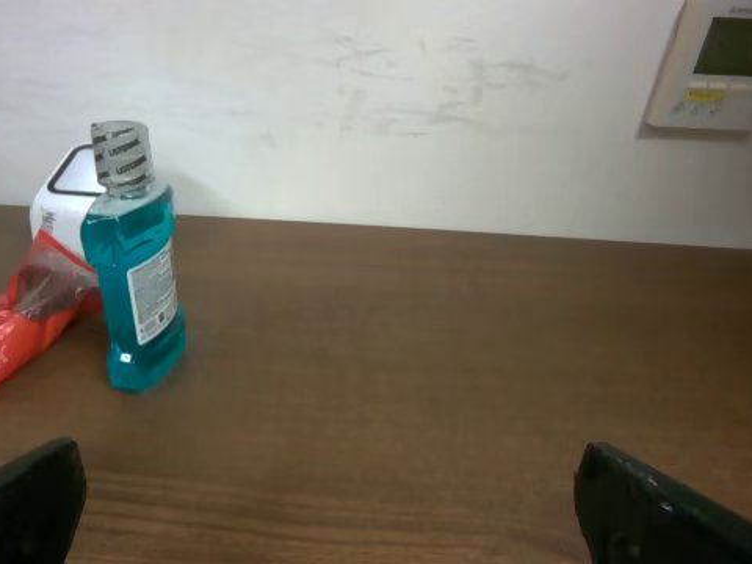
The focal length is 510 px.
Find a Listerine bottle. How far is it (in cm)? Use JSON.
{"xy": [129, 226], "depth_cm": 29.8}
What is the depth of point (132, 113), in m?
0.58
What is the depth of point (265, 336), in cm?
42.2
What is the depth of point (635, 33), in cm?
52.4
